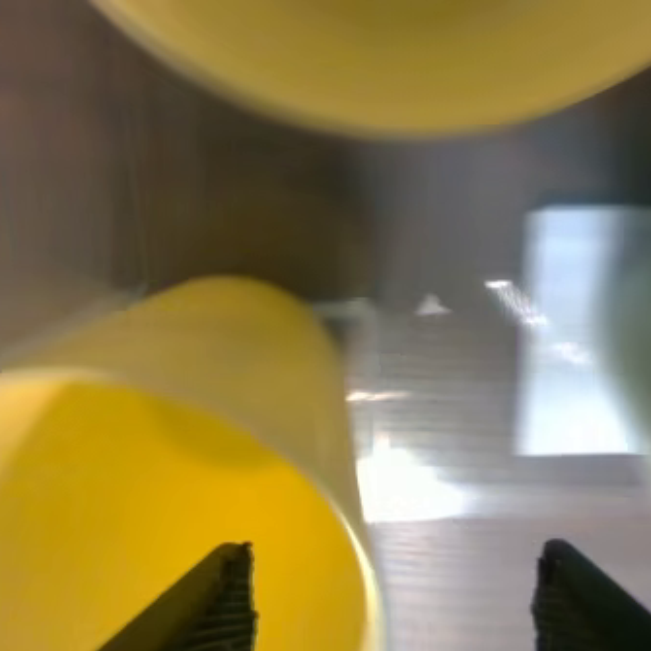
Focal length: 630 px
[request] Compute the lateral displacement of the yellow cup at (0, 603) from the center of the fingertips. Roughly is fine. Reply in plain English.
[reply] The lateral offset of the yellow cup at (0, 603) from the gripper fingertips is 69 mm to the left.
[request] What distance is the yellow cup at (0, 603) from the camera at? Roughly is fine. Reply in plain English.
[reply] The scene depth at the yellow cup at (0, 603) is 115 mm.
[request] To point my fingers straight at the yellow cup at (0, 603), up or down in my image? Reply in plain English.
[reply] Judging by the wrist camera, the tool tip reaches alignment with the yellow cup at (0, 603) by moving down.
